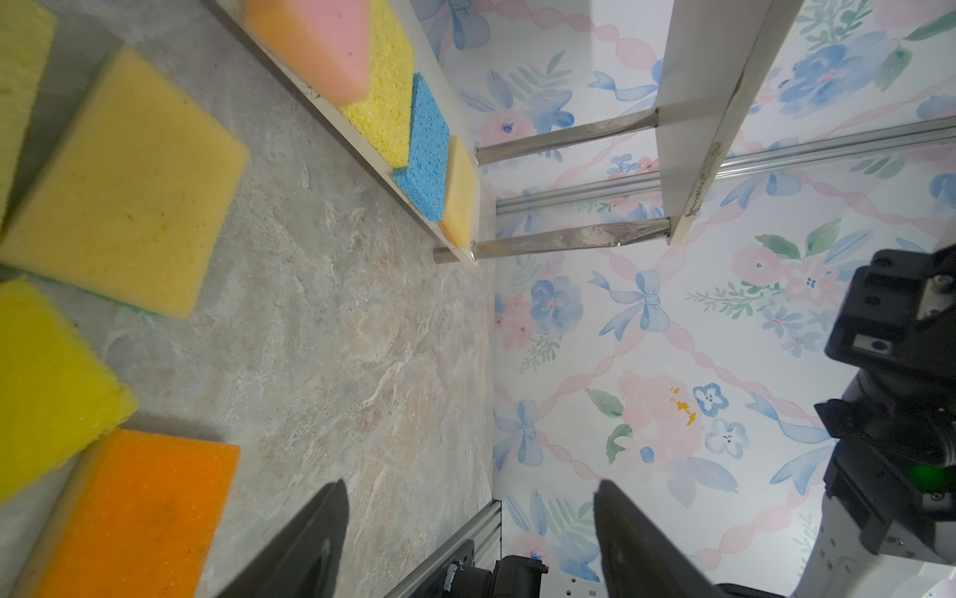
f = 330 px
1. Before grasping the bright yellow sponge @ (463, 179), what lateral and vertical alignment move is needed?
3 millimeters to the left, then 32 millimeters up.
2. Distance of the orange sponge @ (124, 540) from the gripper fingertips?
186 millimeters.
3. How far does the TCP still need to travel forward to reach the level of the bright yellow sponge @ (463, 179)?
396 millimeters.
